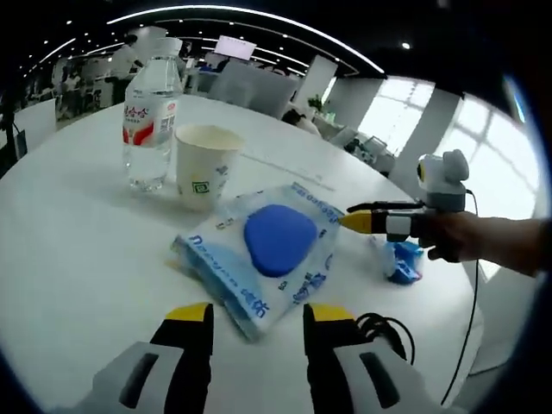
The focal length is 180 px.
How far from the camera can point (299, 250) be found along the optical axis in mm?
190

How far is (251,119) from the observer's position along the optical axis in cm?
51.2

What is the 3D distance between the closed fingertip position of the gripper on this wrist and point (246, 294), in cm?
2.8

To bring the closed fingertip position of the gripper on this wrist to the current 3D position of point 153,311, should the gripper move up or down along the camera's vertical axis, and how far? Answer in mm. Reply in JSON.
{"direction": "down", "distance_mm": 24}

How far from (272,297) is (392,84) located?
443.7cm

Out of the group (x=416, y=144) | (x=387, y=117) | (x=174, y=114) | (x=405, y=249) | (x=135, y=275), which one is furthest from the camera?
(x=387, y=117)

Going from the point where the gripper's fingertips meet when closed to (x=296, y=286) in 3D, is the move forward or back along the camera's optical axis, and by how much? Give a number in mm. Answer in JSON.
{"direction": "forward", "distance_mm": 44}

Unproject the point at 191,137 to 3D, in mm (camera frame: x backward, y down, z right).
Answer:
(-177, -90, -87)

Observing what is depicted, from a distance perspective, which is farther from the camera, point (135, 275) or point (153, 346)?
point (135, 275)

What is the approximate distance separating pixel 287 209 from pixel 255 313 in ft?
0.432

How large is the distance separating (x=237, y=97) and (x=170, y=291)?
1.083m

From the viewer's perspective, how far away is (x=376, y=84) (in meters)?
2.786

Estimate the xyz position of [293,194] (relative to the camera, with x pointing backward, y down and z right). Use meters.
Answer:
(-0.259, -0.034, 0.035)

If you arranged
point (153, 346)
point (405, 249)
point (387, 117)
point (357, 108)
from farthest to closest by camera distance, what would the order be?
point (357, 108)
point (387, 117)
point (405, 249)
point (153, 346)

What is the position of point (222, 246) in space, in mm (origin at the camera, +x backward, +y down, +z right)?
(-168, 26, -44)

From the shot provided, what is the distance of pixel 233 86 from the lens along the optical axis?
857mm

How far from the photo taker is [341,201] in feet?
1.049

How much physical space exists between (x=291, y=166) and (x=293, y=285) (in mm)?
246

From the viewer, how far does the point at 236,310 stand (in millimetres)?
135

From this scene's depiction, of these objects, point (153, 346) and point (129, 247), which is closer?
point (153, 346)

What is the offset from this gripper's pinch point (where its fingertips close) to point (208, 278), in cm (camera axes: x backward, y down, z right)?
(-2.2, 0.1, -5.0)

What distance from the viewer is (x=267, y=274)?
166 millimetres

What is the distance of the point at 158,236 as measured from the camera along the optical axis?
15.9cm

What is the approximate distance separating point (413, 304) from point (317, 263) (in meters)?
0.187

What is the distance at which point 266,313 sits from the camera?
0.458 ft

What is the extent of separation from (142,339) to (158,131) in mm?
187

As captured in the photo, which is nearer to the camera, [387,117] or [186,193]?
[186,193]
